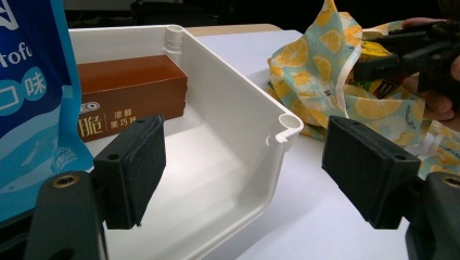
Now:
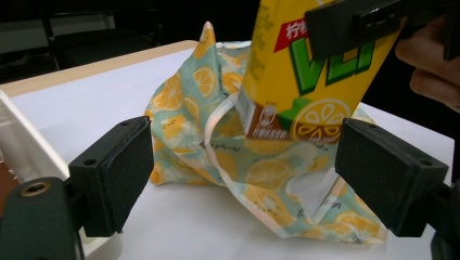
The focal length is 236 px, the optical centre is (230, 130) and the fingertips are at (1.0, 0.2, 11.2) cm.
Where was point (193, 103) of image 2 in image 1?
[324, 59]
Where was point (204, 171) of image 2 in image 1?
[322, 114]
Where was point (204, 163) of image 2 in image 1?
[326, 106]
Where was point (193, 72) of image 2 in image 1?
[320, 36]
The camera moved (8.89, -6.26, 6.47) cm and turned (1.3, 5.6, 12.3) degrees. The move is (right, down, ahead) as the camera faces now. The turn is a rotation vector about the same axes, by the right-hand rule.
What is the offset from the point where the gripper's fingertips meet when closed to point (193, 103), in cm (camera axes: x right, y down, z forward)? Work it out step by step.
Same point in image 1: (324, 59)
Lens distortion: small
With the camera's turn undone = (324, 59) rotated by (-1.3, -5.6, -12.3) degrees = (282, 52)
Parallax in x = 282 - 193 = 89 px
Pixels from centre = 282 - 230 = 52 px
Depth = (focal length × move right - pixels from centre × move ahead) / parallax = (236 × 8.89 - 52 × 6.47) / 89 = (2098.04 - 336.44) / 89 = 1761.6 / 89 = 19.8 cm
Right of the camera = (x - centre x) × depth / focal length = (193 - 230) × 19.8 / 236 = -3.1 cm
Down from the camera = (y - centre y) × depth / focal length = (103 - 130) × 19.8 / 236 = -2.3 cm
From the fingertips = (right, down, depth) - fingertips = (-3.1, -2.3, 19.8) - (1.0, 0.2, 11.2) = (-4.1, -2.5, 8.6) cm
Would the fingertips close on that exact spot? no
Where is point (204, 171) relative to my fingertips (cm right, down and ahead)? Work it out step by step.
Same point in image 1: (322, 114)
Lens distortion: small
With the camera's turn undone = (322, 114) rotated by (-1.3, -5.6, -12.3) degrees = (292, 104)
Parallax in x = 292 - 204 = 88 px
Pixels from centre = 292 - 230 = 62 px
Depth = (focal length × move right - pixels from centre × move ahead) / parallax = (236 × 8.89 - 62 × 6.47) / 88 = (2098.04 - 401.14) / 88 = 1696.9 / 88 = 19.3 cm
Right of the camera = (x - centre x) × depth / focal length = (204 - 230) × 19.3 / 236 = -2.1 cm
Down from the camera = (y - centre y) × depth / focal length = (171 - 130) × 19.3 / 236 = 3.4 cm
From the fingertips = (right, down, depth) - fingertips = (-2.1, 3.4, 19.3) - (1.0, 0.2, 11.2) = (-3.1, 3.2, 8.1) cm
Would the fingertips close on that exact spot? no
